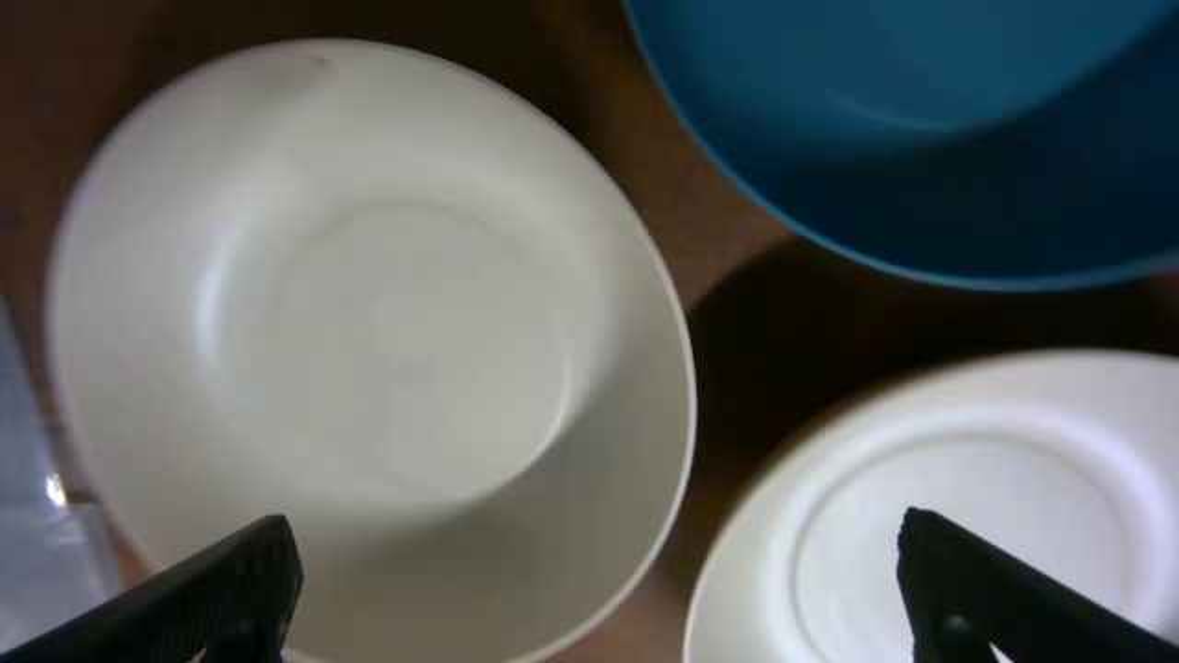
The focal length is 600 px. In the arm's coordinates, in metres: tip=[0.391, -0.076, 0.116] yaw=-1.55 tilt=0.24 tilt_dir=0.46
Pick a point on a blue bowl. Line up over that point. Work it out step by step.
Blue bowl: pixel (947, 129)
Going straight down, the gripper lands at: (620, 360)
Offset right in the picture ≈ 0.100 m
Offset up in the picture ≈ 0.076 m
Picture right, in the arm's axes = (cos(yaw), sin(yaw)) = (cos(-1.55), sin(-1.55)) = (0.021, -1.000)
Picture up, in the arm's axes = (-sin(yaw), cos(yaw)) = (1.000, 0.021)
Move = offset right × picture right + offset up × picture up = 0.100 × (0.021, -1.000) + 0.076 × (1.000, 0.021) = (0.078, -0.098) m
New position = tip + move = (0.391, -0.076) + (0.078, -0.098) = (0.469, -0.174) m
Length of the move = √(0.078² + (-0.098)²) = 0.125 m
Lined up before moving (within 0.02 m)? 0.125 ≥ 0.02, so no
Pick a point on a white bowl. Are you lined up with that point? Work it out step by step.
White bowl: pixel (374, 356)
Going straight down, the gripper lands at: (620, 360)
Offset right in the picture ≈ -0.092 m
Offset up in the picture ≈ -0.003 m
Picture right, in the arm's axes = (cos(yaw), sin(yaw)) = (cos(-1.55), sin(-1.55)) = (0.021, -1.000)
Picture up, in the arm's axes = (-sin(yaw), cos(yaw)) = (1.000, 0.021)
Move = offset right × picture right + offset up × picture up = -0.092 × (0.021, -1.000) + (-0.003) × (1.000, 0.021) = (-0.005, 0.092) m
New position = tip + move = (0.391, -0.076) + (-0.005, 0.092) = (0.386, 0.016) m
Length of the move = √((-0.005)² + 0.092²) = 0.092 m
Lined up (within 0.02 m)? 0.092 ≥ 0.02, so no
